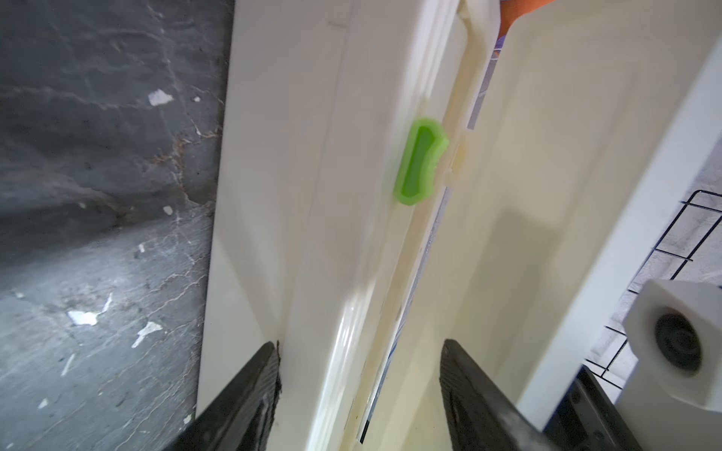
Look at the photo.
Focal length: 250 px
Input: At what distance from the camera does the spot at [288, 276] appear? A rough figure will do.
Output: 9 centimeters
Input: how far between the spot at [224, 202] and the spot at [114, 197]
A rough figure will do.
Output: 3 centimeters
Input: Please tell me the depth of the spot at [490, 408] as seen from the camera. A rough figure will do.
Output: 6 centimeters
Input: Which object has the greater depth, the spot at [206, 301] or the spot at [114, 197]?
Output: The spot at [206, 301]
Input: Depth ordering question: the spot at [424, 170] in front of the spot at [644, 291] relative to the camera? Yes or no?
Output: Yes
